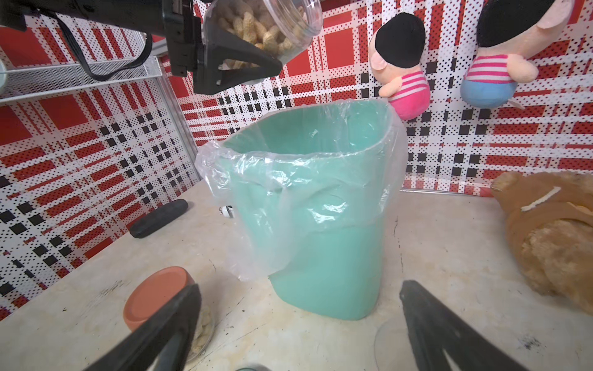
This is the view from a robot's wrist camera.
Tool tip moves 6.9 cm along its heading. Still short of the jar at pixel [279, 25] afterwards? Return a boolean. true
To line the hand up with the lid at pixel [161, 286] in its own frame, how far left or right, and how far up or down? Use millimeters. 193 mm to the left and 162 mm down
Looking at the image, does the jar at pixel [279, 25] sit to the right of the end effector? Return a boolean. false
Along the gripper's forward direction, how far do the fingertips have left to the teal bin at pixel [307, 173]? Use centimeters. 9.9 cm
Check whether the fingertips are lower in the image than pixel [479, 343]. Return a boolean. false
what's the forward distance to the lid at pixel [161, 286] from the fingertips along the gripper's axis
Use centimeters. 13.4 cm
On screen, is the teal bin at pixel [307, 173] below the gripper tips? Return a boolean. false
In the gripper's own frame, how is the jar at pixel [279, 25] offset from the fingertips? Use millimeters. 20 mm to the left, 124 mm up and 170 mm forward
